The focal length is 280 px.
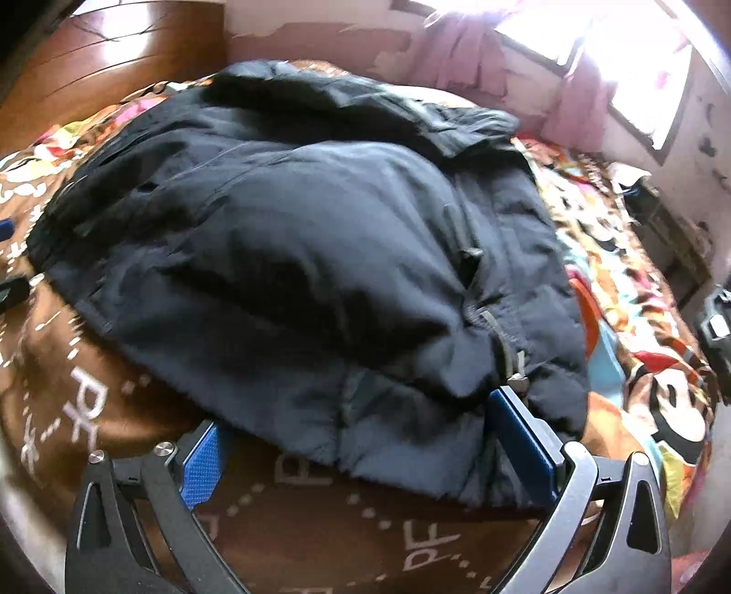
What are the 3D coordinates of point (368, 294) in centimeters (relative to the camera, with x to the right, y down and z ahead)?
(0.0, -0.5, 11.1)

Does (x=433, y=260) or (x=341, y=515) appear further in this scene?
(x=433, y=260)

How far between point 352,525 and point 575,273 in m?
0.276

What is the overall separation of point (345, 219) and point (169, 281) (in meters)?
0.085

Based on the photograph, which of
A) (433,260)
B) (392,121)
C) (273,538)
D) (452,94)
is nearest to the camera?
(273,538)

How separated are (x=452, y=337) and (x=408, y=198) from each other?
8.8 cm

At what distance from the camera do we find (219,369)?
9.3 cm

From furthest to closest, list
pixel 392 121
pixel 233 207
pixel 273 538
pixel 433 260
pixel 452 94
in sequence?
1. pixel 452 94
2. pixel 392 121
3. pixel 433 260
4. pixel 233 207
5. pixel 273 538

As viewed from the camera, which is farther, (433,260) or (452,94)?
(452,94)

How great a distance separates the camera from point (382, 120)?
0.219 metres

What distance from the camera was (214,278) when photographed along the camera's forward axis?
103 mm

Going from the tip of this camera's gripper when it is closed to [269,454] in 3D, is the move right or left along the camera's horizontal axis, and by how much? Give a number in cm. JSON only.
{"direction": "left", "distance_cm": 4.5}

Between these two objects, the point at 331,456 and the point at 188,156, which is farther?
the point at 188,156

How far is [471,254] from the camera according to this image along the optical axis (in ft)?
0.533

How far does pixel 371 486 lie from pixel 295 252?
107mm

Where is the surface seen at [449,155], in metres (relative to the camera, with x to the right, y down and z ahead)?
(0.076, -0.143, 0.228)

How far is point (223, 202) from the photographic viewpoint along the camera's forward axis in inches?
4.78

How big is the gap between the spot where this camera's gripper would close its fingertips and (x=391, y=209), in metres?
0.091

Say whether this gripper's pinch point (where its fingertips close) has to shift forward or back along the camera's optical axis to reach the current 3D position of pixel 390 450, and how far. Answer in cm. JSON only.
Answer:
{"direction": "back", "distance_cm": 3.5}

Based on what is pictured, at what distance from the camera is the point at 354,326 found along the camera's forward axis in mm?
109

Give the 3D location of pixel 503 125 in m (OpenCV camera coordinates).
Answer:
(0.187, -0.251, 0.295)

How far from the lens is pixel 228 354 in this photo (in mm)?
96

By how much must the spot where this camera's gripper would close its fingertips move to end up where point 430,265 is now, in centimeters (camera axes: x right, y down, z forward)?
(3.0, -5.7, 0.5)

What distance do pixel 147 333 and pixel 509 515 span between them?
18.0 centimetres

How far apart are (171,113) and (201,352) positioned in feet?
1.103

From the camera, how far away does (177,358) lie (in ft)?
0.292

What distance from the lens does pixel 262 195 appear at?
121 mm
